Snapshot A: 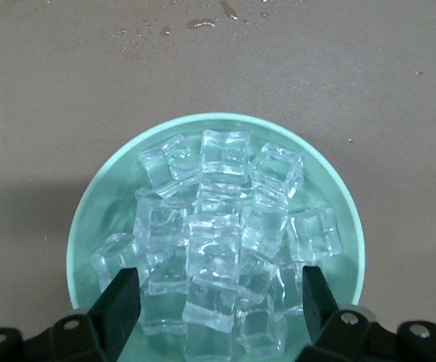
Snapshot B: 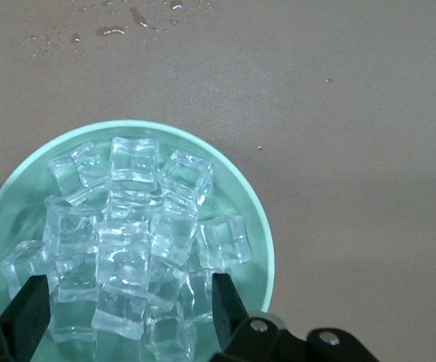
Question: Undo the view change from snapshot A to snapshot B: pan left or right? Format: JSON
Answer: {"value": "left"}

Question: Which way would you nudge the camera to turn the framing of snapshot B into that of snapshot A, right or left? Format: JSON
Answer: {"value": "left"}

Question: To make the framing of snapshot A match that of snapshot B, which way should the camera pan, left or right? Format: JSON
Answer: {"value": "right"}

